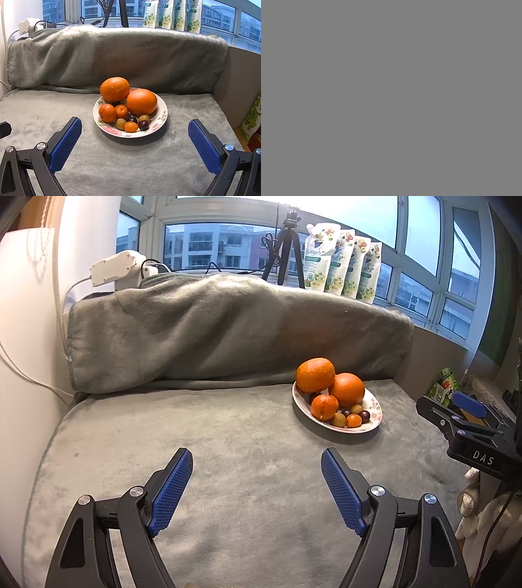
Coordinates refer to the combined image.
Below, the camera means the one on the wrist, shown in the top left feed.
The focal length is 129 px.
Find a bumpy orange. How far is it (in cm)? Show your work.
Position in the image: (115, 88)
Endpoints: (100, 91), (130, 87)
Size in the image = √((130 − 100)² + (91 − 87)²) = 30 px
True size ≈ 7.5 cm
Depth = focal length × true size / size in the image = 129 × 7.5 / 30 = 32.2 cm
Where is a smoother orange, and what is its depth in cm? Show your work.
Position in the image: (142, 101)
Endpoints: (126, 98), (157, 105)
Size in the image = √((157 − 126)² + (105 − 98)²) = 32 px
True size ≈ 7.5 cm
Depth = focal length × true size / size in the image = 129 × 7.5 / 32 = 30.2 cm
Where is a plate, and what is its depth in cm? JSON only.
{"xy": [160, 122], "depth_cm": 27.2}
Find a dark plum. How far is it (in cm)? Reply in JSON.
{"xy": [143, 125], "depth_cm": 26.0}
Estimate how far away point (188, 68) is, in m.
0.364
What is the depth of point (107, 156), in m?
0.220
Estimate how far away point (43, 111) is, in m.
0.310
